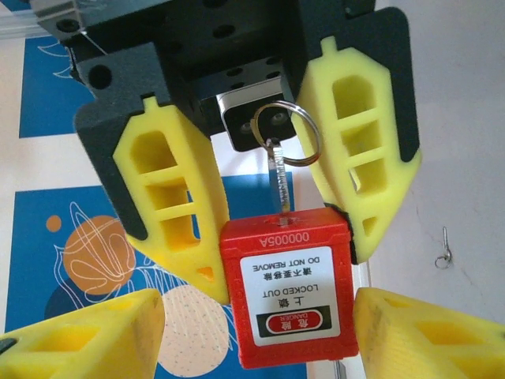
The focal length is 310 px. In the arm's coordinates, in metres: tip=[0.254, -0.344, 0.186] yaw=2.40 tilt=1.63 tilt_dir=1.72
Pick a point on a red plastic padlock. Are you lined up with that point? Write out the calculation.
Red plastic padlock: pixel (288, 291)
Where the gripper would land if lowered straight down: (259, 304)
Gap right in the picture ≈ -0.001 m
Gap up in the picture ≈ -0.004 m
Picture right, in the arm's axes = (cos(yaw), sin(yaw)) = (cos(2.40), sin(2.40)) = (-0.737, 0.675)
Picture up, in the arm's axes = (-sin(yaw), cos(yaw)) = (-0.675, -0.737)
Move = gap right · picture right + gap up · picture up = -0.001 · (-0.737, 0.675) + (-0.004) · (-0.675, -0.737) = (0.003, 0.002) m
New position = tip + move = (0.254, -0.344) + (0.003, 0.002) = (0.257, -0.342) m
Length of the move = √(0.003² + 0.002²) = 0.004 m
Lined up (within 0.02 m)? 0.004 < 0.02, so yes
